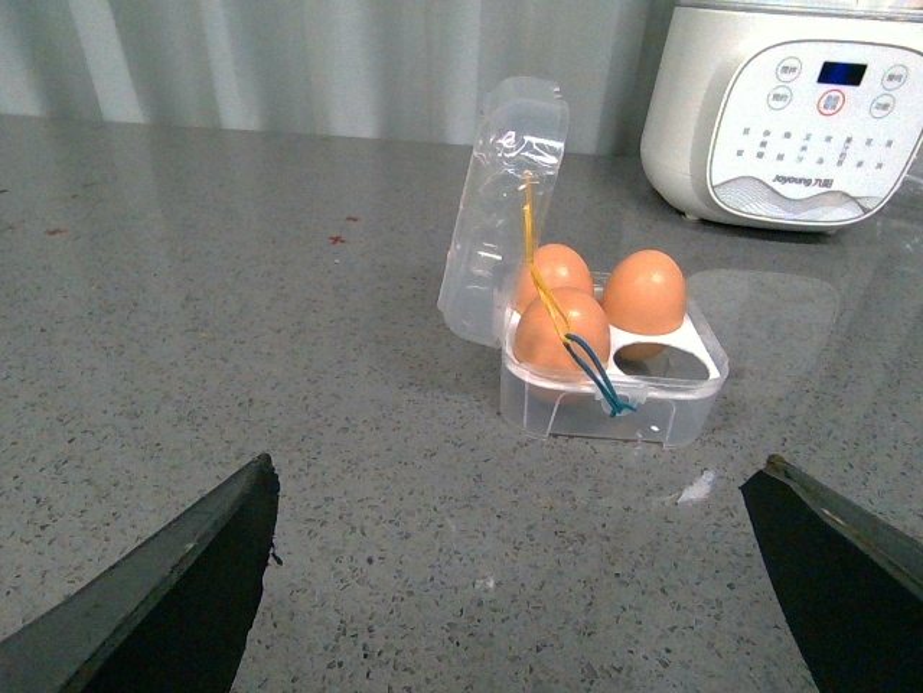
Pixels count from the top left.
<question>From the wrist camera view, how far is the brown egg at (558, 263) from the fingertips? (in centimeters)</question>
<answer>18.7 cm.</answer>
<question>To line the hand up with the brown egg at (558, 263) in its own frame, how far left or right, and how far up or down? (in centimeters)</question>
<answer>3.8 cm right, 3.0 cm down.</answer>
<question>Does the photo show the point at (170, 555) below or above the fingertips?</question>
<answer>Below.</answer>
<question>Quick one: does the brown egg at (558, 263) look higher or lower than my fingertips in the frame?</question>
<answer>Higher.</answer>
